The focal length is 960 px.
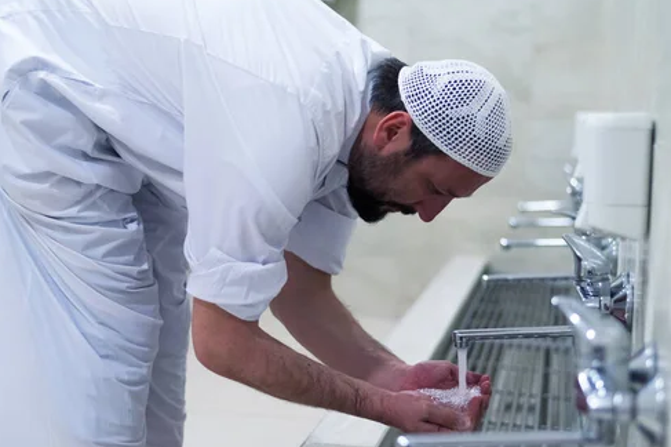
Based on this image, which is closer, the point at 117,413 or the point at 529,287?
the point at 117,413

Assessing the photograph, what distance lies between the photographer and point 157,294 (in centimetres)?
166

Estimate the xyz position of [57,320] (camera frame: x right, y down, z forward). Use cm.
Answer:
(-45, 16, 154)

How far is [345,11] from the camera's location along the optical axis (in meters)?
3.93

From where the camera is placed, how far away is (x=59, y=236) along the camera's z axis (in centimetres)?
151

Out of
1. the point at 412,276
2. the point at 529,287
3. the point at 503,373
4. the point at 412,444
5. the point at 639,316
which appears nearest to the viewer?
the point at 412,444

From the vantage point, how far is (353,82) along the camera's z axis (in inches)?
55.5

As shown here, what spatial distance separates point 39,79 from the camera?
146 centimetres

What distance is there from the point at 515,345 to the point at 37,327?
1322mm

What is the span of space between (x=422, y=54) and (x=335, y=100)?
2.56m

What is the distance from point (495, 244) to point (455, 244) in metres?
0.16

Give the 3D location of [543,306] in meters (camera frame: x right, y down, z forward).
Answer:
(0.62, 0.25, 2.87)

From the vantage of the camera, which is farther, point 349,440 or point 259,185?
point 349,440

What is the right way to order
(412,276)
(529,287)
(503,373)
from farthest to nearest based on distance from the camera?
1. (412,276)
2. (529,287)
3. (503,373)

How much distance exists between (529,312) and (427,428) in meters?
1.50

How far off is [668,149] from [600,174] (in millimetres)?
259

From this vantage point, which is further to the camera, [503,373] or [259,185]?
[503,373]

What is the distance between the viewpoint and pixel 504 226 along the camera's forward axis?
12.5ft

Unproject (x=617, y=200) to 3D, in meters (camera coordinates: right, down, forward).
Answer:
(0.34, -0.03, 1.17)

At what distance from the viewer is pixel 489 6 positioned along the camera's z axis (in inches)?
148

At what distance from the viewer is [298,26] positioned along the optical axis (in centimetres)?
140

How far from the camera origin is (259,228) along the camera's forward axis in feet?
4.28

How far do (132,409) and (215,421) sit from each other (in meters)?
1.30
